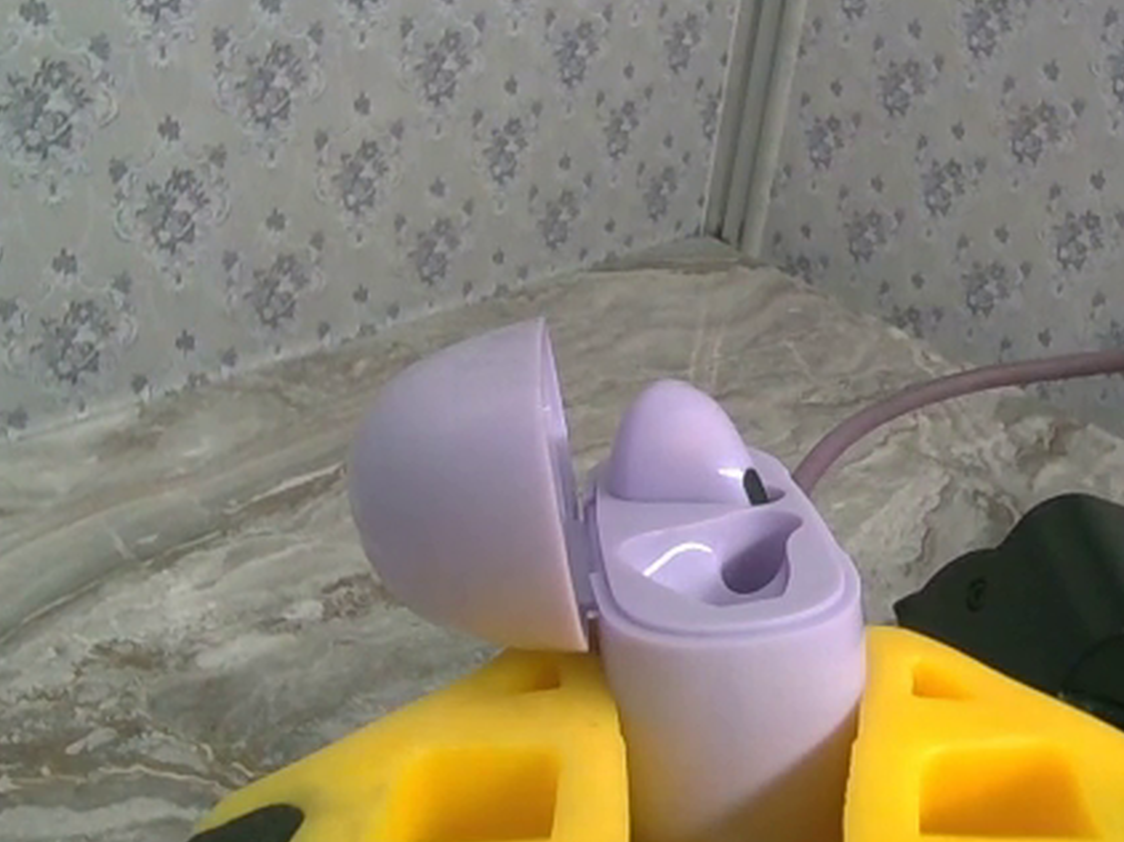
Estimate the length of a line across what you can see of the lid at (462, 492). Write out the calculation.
Physical span ~ 2.2 cm
Edge pixels: (440, 351), (486, 638)
Span in pixels = sqrt((486 - 440)**2 + (638 - 351)**2) = 291 px
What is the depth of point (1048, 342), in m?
0.809
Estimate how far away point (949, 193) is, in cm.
83.5
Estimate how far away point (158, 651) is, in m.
0.428
